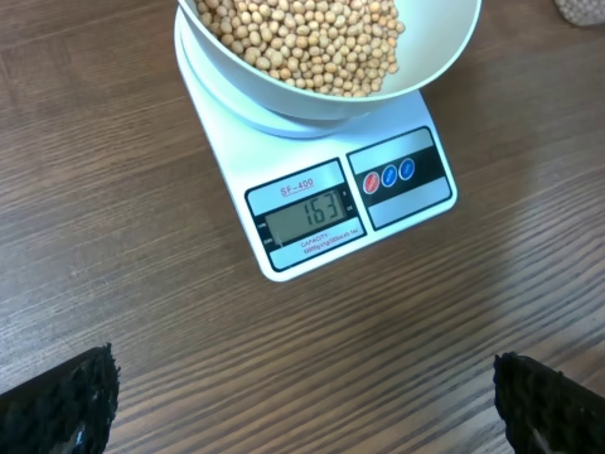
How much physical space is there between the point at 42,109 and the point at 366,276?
23.5 centimetres

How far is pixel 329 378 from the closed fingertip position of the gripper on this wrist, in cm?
18.6

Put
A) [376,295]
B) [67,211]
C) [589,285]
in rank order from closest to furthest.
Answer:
1. [67,211]
2. [376,295]
3. [589,285]

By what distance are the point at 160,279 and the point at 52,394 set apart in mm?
188

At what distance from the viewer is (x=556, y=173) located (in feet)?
1.080

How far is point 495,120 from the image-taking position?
0.325 m

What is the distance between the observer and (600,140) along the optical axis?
344 mm

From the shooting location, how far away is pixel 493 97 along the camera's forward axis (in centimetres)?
32.8

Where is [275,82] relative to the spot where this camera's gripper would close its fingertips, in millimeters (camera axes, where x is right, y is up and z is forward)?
(-14, 98, 86)

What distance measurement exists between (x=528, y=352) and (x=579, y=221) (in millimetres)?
118

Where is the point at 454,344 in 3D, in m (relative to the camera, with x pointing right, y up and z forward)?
(0.109, -0.084, 0.288)

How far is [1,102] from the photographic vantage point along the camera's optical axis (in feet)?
0.838

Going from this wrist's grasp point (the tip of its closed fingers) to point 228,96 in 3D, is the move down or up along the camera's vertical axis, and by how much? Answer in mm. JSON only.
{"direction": "up", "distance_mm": 111}

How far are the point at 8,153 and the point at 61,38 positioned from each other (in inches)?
3.24

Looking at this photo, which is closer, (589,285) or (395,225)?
(395,225)

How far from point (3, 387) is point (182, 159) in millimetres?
166

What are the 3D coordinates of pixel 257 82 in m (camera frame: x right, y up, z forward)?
(-0.021, 0.068, 0.194)

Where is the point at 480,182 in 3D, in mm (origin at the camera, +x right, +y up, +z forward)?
(139, 35, 314)

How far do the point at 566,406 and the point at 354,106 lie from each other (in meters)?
0.158

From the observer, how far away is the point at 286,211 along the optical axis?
0.853 ft

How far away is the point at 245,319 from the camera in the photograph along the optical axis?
26.4 cm

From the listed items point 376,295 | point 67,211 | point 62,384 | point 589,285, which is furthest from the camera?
point 589,285

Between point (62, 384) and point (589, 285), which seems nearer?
point (62, 384)

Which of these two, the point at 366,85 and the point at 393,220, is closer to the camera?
the point at 366,85

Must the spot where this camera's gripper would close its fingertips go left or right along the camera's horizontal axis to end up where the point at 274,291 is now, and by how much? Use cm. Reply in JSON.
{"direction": "left", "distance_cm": 2.1}

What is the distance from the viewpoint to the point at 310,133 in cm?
25.6

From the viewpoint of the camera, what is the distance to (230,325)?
261mm
